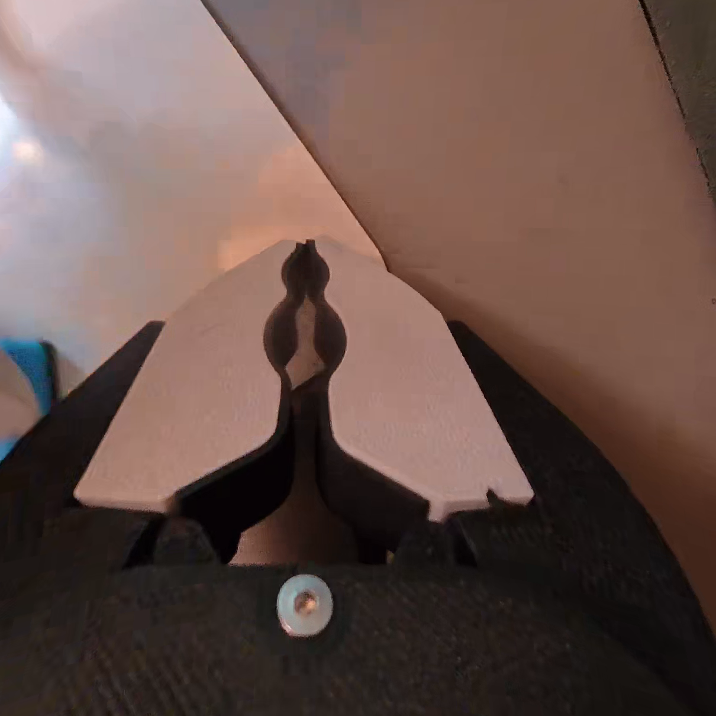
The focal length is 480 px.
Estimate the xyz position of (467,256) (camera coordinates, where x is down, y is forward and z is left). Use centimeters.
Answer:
(-3.1, 14.0, -3.1)

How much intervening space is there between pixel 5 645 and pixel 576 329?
134mm

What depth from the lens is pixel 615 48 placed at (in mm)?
137

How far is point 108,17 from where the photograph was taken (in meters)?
0.152

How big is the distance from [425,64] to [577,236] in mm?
72

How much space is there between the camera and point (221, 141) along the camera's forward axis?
14.7cm

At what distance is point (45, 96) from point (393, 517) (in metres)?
0.189

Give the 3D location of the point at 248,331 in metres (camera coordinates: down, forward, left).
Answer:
(-0.006, 0.092, 0.022)

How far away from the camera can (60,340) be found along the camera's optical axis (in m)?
0.151

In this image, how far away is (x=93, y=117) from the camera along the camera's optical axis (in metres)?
0.152

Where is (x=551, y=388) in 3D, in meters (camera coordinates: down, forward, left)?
(0.006, 0.138, -0.051)

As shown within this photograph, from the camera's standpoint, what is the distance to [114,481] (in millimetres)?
66

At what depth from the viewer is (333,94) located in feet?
0.474

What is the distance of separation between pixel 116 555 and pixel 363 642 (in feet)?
0.100

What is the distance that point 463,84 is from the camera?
141mm

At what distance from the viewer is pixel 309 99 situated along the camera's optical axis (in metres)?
0.145
